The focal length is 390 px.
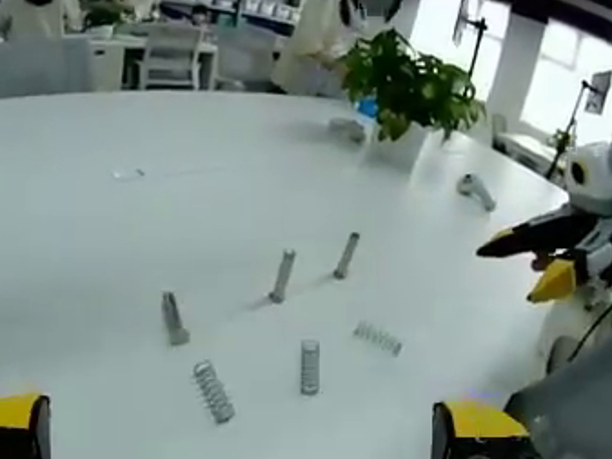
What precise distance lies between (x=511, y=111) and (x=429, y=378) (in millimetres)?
5554

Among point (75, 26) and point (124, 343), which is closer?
point (124, 343)

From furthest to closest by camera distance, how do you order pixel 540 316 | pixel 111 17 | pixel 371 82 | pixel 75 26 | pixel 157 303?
1. pixel 111 17
2. pixel 75 26
3. pixel 371 82
4. pixel 540 316
5. pixel 157 303

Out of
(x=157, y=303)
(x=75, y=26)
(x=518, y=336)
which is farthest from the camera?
(x=75, y=26)

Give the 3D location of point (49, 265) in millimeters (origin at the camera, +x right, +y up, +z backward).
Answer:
(-262, -38, -332)

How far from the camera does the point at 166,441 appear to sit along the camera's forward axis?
0.736 feet

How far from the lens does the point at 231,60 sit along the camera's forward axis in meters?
2.466

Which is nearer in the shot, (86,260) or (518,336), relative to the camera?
(86,260)

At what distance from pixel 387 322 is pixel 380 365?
6.9 centimetres

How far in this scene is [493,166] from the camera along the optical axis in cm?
146.7

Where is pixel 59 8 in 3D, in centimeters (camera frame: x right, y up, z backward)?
(-148.0, 141.0, -173.1)

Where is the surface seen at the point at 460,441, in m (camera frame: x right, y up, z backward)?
(0.043, -0.056, -0.086)

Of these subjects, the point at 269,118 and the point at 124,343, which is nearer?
the point at 124,343

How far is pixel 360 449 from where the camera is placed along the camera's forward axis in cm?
26.3

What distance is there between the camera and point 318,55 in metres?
1.616

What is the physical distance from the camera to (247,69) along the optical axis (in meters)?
2.606

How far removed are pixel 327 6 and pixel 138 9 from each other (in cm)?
338.8

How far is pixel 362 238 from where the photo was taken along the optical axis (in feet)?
1.869

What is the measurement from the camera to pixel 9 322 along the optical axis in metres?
0.254

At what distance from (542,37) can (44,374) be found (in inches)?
242.65

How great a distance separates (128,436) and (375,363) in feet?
0.756

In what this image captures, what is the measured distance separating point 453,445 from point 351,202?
23.94 inches

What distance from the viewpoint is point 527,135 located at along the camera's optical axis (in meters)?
4.628
